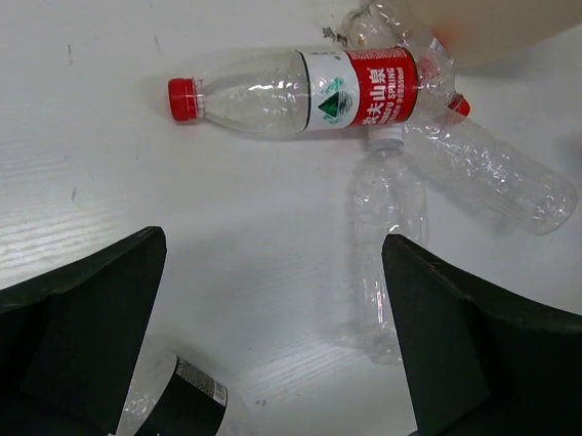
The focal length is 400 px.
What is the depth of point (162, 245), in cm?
15.2
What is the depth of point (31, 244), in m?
0.262
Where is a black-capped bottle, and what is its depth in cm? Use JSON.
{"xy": [180, 406], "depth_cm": 23.5}
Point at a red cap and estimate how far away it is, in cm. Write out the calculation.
Pixel: (182, 98)
Edge pixels: (181, 77), (184, 122)
Apparent span = sqrt((184 - 181)^2 + (122 - 77)^2) = 45 px
True span ≈ 3.3 cm
Distance from the camera = focal length * true span / apparent span = 400 * 3.3 / 45 = 29.3 cm
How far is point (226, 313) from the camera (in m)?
0.310
